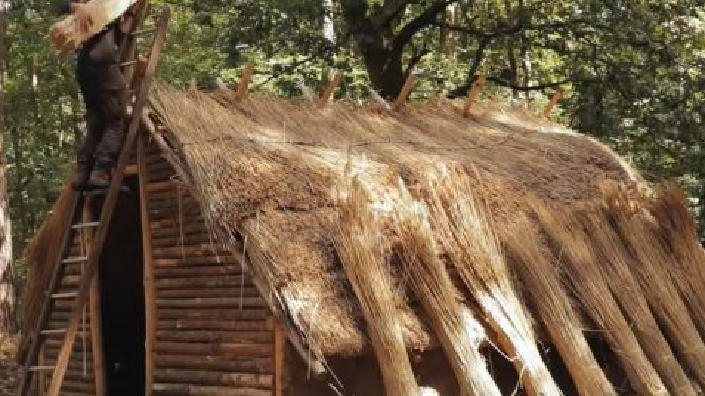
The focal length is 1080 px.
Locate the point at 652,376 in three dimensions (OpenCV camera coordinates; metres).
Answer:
(2.33, 1.38, 8.43)

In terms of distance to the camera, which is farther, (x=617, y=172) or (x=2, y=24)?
(x=2, y=24)

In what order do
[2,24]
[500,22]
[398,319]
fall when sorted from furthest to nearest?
[500,22] → [2,24] → [398,319]

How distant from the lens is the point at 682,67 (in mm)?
13174

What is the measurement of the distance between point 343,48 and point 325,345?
7783mm

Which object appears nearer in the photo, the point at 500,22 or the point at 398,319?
the point at 398,319

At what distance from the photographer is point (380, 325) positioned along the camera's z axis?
24.3ft

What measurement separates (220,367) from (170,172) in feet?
5.37

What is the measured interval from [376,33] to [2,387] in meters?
6.40

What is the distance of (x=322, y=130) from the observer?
9462 mm

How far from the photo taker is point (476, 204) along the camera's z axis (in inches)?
336

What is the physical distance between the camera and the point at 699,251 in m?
9.82

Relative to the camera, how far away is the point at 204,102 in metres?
8.83

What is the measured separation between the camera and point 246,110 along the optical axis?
364 inches

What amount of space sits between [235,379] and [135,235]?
2489mm

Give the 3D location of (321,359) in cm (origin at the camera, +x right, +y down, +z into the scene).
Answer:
(-21, 109, 724)

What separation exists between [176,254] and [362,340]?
74.1 inches

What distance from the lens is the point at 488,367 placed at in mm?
8626

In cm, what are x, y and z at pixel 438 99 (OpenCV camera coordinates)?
(92, -105, 1152)

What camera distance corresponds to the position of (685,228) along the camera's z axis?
32.3ft

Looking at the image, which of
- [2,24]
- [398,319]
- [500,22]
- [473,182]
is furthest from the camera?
[500,22]

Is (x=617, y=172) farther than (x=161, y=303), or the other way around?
(x=617, y=172)

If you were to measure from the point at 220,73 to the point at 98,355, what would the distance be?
8.46 meters
